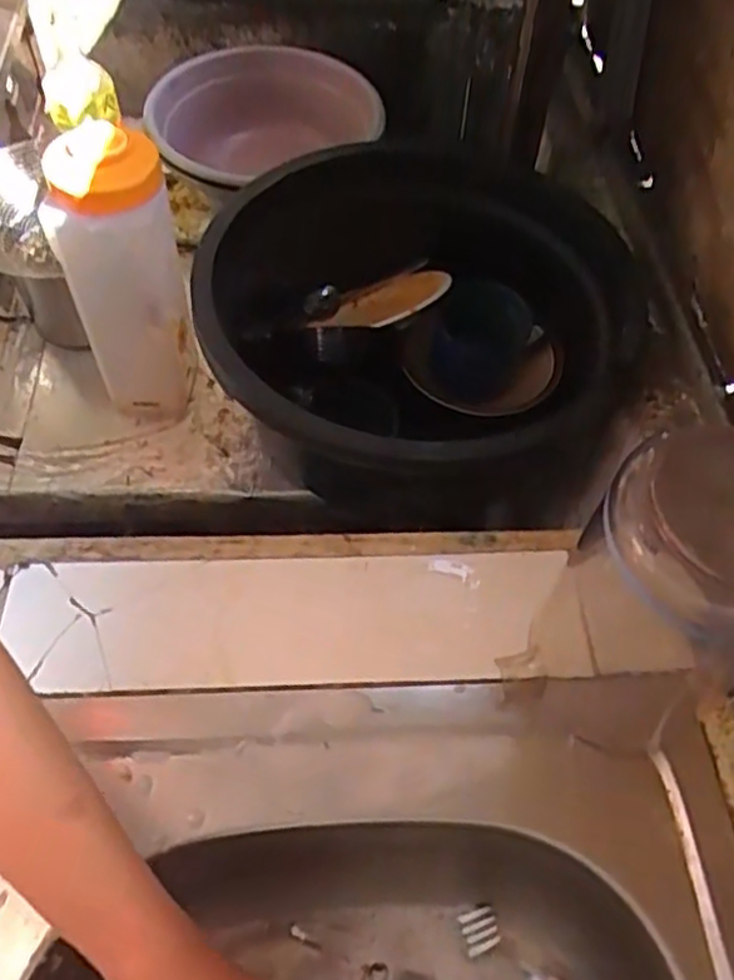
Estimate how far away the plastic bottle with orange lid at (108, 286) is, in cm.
74.5
